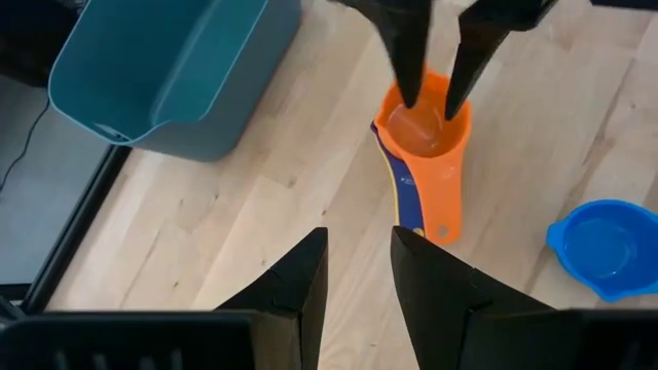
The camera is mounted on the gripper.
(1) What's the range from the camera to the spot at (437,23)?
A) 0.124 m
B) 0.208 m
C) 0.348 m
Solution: C) 0.348 m
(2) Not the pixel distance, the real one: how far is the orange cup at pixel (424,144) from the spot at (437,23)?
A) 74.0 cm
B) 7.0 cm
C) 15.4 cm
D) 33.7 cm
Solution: C) 15.4 cm
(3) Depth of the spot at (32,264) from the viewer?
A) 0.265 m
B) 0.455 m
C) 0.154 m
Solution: B) 0.455 m
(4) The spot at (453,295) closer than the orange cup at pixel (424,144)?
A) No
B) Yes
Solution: B) Yes
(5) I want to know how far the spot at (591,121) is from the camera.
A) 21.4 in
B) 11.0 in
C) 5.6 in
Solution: B) 11.0 in
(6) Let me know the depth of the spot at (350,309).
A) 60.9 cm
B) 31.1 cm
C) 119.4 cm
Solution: B) 31.1 cm
